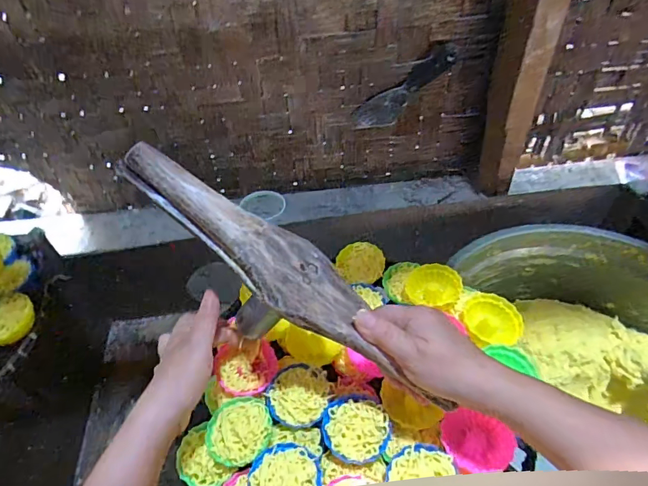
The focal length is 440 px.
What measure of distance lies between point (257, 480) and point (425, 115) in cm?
61.8

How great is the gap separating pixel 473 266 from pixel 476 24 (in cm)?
35.2

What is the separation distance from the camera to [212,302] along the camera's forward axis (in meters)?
0.382

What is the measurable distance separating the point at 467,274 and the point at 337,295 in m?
0.395

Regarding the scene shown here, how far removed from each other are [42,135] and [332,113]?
48.9cm

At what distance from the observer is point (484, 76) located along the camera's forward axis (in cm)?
70.2

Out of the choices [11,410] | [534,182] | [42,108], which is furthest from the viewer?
[534,182]

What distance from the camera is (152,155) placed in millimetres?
329

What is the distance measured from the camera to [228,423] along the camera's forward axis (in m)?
0.403

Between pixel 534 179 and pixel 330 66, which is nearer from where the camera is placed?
pixel 330 66

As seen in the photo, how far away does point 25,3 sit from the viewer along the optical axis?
57.5 cm

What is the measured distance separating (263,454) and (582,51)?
74.7cm

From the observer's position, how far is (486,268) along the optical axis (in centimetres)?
67.9

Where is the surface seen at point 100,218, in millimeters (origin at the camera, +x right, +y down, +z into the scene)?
(-440, -49, 864)

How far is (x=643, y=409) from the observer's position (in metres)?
0.612

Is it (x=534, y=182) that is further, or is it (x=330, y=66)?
(x=534, y=182)

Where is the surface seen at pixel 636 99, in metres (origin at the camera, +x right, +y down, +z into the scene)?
(0.548, -0.251, 0.770)

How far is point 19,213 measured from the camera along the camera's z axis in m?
0.885

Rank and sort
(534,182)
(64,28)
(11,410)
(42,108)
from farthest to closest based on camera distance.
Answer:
(534,182) → (42,108) → (64,28) → (11,410)

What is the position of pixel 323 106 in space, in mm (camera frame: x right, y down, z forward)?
(0, -224, 723)

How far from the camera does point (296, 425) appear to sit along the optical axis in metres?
0.406

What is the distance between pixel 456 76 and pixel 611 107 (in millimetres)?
333

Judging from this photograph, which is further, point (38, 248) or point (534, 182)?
point (534, 182)
